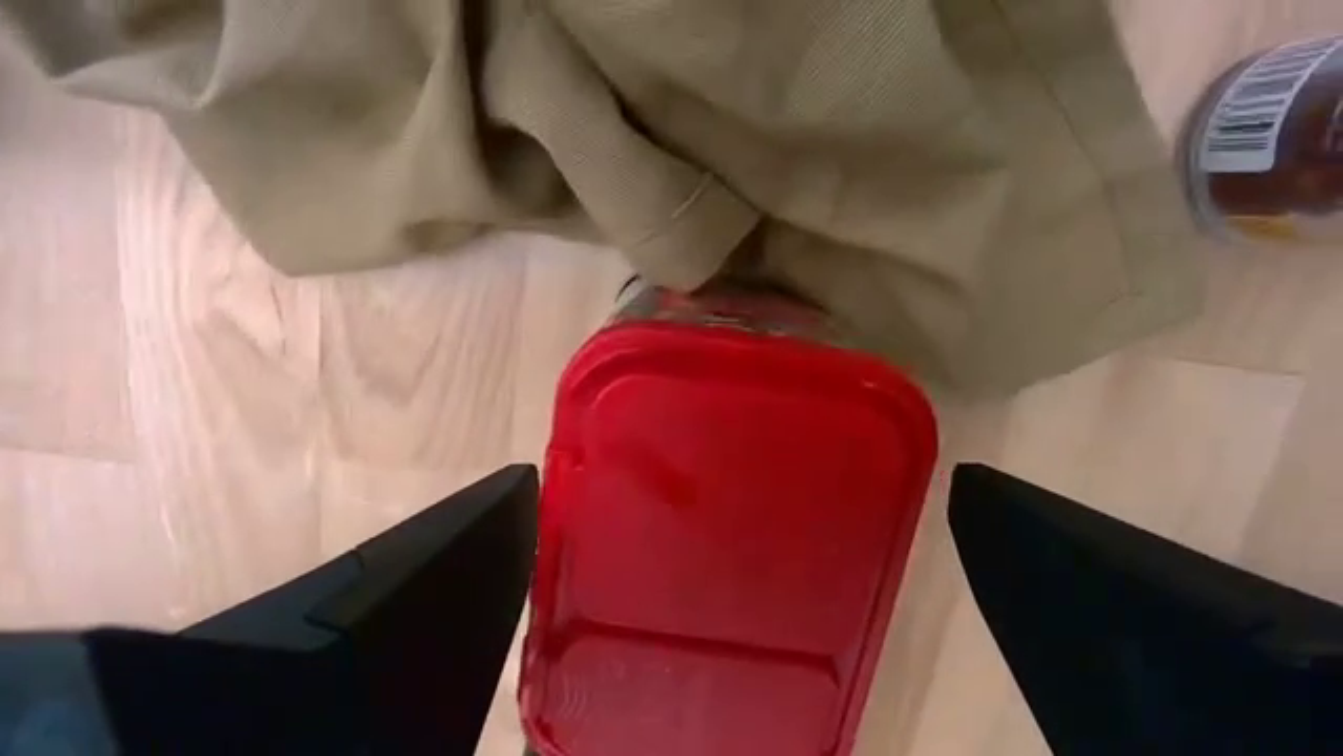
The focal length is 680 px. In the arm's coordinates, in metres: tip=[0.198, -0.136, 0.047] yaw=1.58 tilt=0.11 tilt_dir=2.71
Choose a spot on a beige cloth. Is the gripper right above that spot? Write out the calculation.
Beige cloth: pixel (632, 127)
Spot straight below the gripper: (739, 502)
Error right in the picture ≈ -0.016 m
Error up in the picture ≈ 0.059 m
Picture right, in the arm's axes = (cos(yaw), sin(yaw)) = (cos(1.58), sin(1.58)) = (-0.009, 1.000)
Picture up, in the arm's axes = (-sin(yaw), cos(yaw)) = (-1.000, -0.009)
Move = error right × picture right + error up × picture up = -0.016 × (-0.009, 1.000) + 0.059 × (-1.000, -0.009) = (-0.059, -0.017) m
Goal = tip + move = (0.198, -0.136) + (-0.059, -0.017) = (0.139, -0.153) m
Length of the move = √((-0.059)² + (-0.017)²) = 0.061 m
Lined up (within 0.02 m)? 0.061 ≥ 0.02, so no
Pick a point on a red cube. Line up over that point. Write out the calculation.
Red cube: pixel (727, 534)
Spot straight below the gripper: (739, 502)
Error right in the picture ≈ -0.006 m
Error up in the picture ≈ 0.009 m (measured in the arm's xy plane; from this camera angle, the point appears below the landing spot)
Picture right, in the arm's axes = (cos(yaw), sin(yaw)) = (cos(1.58), sin(1.58)) = (-0.009, 1.000)
Picture up, in the arm's axes = (-sin(yaw), cos(yaw)) = (-1.000, -0.009)
Move = error right × picture right + error up × picture up = -0.006 × (-0.009, 1.000) + 0.009 × (-1.000, -0.009) = (-0.009, -0.006) m
Goal = tip + move = (0.198, -0.136) + (-0.009, -0.006) = (0.189, -0.142) m
Length of the move = √((-0.009)² + (-0.006)²) = 0.011 m
Lined up before the move (within 0.02 m)? 0.011 < 0.02, so yes
